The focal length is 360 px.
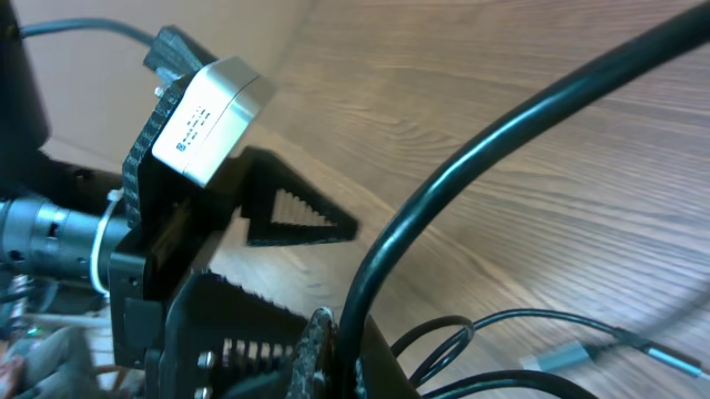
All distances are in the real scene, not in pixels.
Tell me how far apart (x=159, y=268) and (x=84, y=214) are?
0.050 m

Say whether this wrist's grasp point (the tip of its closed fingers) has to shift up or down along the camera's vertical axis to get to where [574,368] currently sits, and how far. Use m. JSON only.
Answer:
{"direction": "down", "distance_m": 0.119}

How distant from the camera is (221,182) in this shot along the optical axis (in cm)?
18.9

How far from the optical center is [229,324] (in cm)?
12.7

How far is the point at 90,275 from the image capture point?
0.160 m

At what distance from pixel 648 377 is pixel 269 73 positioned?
2.938 feet

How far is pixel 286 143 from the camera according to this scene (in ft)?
2.526

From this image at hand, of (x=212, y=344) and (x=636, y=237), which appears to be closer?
(x=212, y=344)

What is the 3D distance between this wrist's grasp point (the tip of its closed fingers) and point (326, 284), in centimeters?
47.1

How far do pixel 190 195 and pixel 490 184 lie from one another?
356 millimetres

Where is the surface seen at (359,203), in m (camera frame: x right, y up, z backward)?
(0.013, -0.009, -0.566)

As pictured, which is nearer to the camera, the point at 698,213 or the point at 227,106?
the point at 227,106

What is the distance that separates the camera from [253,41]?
33.88 inches

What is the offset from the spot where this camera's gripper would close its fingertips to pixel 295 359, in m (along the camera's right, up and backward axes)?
(-0.010, 0.005, 0.028)

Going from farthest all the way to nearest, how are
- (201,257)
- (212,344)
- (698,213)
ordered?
(698,213), (201,257), (212,344)

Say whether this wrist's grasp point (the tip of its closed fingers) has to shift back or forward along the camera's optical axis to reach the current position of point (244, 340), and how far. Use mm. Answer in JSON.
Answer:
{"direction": "forward", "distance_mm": 39}

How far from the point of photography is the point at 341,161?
0.631 m

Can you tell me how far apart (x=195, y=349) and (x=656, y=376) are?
1.148ft

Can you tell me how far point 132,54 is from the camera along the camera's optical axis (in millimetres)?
732

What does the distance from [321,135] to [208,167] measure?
1.851ft

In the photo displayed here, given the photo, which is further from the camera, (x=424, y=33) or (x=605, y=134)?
(x=424, y=33)

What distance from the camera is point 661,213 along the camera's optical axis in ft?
1.039

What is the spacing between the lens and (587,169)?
36.8 centimetres

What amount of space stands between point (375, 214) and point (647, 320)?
0.328 m

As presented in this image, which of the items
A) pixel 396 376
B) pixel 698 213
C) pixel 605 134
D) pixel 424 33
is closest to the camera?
pixel 396 376

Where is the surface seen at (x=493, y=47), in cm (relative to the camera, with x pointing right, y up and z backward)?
(19.6, 21.0, -49.8)

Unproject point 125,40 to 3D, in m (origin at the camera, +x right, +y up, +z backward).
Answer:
(-0.454, 0.316, -0.716)
